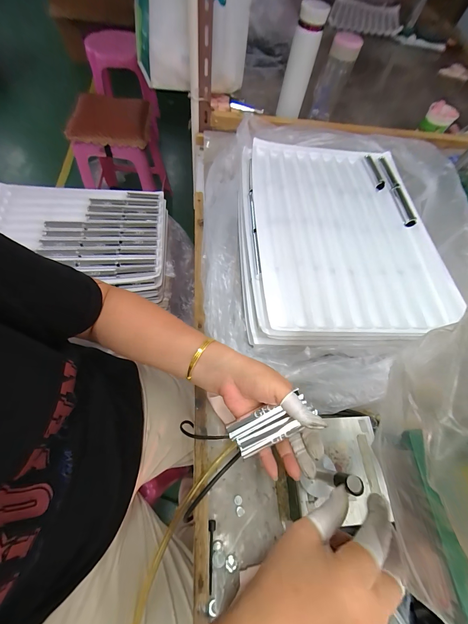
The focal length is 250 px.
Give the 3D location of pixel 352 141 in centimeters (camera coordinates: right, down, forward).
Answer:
(26.8, -38.5, 56.8)

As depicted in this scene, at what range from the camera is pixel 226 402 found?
28.4 cm

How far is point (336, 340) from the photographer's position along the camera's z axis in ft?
1.258

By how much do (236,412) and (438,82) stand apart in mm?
1321

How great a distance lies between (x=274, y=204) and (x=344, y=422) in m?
0.379

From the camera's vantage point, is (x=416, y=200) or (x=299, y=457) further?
(x=416, y=200)

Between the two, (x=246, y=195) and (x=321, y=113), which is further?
(x=321, y=113)

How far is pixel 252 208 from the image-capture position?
0.471m

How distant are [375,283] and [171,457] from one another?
471mm

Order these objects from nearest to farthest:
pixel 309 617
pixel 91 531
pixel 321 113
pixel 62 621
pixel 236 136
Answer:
pixel 309 617 → pixel 91 531 → pixel 62 621 → pixel 236 136 → pixel 321 113

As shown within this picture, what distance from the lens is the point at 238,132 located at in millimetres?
599

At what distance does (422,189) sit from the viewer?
1.643 ft

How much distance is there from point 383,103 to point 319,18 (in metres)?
0.514

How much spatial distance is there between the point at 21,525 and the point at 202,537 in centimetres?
20.2

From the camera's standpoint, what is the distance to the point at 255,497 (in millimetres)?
352

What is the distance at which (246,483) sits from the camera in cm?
35.8

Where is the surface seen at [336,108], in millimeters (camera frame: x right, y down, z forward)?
(296, -589, 729)

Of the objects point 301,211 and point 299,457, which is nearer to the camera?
point 299,457

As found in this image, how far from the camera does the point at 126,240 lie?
0.646 m

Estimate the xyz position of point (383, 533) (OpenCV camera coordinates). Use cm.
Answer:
(10.9, 16.2, 18.4)

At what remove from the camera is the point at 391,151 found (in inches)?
22.01

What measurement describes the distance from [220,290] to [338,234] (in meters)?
0.229

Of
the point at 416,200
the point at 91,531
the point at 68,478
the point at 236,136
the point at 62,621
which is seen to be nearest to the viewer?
the point at 68,478
